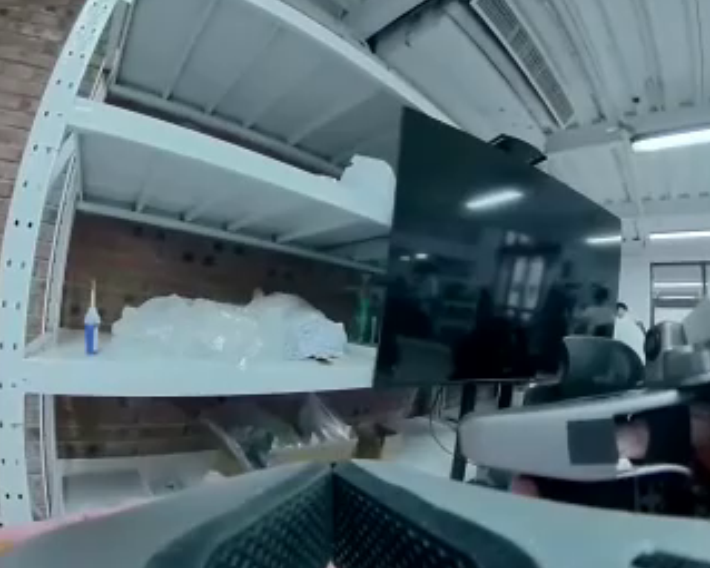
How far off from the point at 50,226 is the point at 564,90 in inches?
108.06

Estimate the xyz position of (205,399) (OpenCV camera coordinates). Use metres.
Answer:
(-0.565, 0.440, 1.162)

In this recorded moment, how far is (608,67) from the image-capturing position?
5.826 ft

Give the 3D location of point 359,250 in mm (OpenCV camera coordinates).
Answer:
(19, -143, 1432)

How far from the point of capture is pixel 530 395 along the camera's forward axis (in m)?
0.848

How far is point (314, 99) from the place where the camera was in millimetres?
1038

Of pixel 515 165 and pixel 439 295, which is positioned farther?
pixel 515 165

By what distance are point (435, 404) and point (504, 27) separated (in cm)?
216.6

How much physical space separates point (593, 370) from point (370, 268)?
109.5 centimetres

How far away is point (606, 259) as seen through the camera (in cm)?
126.8

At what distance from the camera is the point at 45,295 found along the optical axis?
75.6 cm

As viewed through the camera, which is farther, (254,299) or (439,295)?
(254,299)

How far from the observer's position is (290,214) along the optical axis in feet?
2.977

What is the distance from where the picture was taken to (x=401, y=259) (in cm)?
81.3

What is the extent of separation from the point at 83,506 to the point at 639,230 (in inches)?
248.43

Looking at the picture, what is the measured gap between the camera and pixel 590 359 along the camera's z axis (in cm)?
83.4

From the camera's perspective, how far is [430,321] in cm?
85.5

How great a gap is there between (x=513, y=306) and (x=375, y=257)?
71.1 centimetres

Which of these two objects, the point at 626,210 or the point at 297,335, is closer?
the point at 297,335

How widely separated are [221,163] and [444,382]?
757 mm

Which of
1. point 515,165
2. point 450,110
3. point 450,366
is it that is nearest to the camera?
point 450,366

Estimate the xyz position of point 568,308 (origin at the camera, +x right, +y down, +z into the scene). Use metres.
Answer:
(0.789, 0.083, 1.139)

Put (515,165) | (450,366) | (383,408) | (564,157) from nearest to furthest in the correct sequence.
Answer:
(450,366) → (515,165) → (383,408) → (564,157)
